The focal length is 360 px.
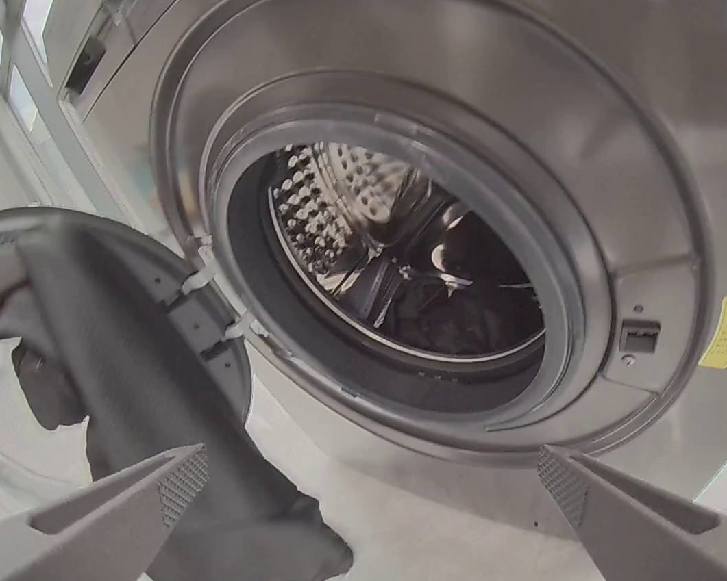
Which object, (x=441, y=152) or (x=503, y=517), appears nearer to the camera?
(x=441, y=152)

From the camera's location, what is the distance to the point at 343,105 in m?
0.171

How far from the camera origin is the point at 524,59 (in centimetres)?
11.5

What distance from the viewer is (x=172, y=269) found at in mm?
347

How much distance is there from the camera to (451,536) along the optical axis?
47.4 centimetres

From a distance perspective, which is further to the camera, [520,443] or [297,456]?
[297,456]

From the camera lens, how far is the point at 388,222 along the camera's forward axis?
0.595 metres

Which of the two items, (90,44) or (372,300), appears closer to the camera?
(90,44)

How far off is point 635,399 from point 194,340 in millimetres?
413

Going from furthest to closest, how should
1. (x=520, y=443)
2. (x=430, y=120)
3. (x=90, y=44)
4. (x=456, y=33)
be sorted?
(x=520, y=443), (x=90, y=44), (x=430, y=120), (x=456, y=33)

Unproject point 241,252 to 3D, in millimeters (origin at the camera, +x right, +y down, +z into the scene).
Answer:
(-123, -38, 348)

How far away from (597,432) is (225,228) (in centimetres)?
36.3

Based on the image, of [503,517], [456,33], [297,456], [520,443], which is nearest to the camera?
[456,33]

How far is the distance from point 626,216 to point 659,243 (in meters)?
0.021

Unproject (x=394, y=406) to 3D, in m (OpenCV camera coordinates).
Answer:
(0.035, 0.130, 0.391)

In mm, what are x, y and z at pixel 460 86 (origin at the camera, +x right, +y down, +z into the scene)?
(42, -89, 138)

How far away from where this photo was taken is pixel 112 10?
17.1cm

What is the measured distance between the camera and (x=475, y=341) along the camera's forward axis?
43.1cm

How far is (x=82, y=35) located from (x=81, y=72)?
60mm

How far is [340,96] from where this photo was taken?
0.558ft

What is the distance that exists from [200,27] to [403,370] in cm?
39.0

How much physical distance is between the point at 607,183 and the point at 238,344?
0.405 meters

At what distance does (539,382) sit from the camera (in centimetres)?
23.4
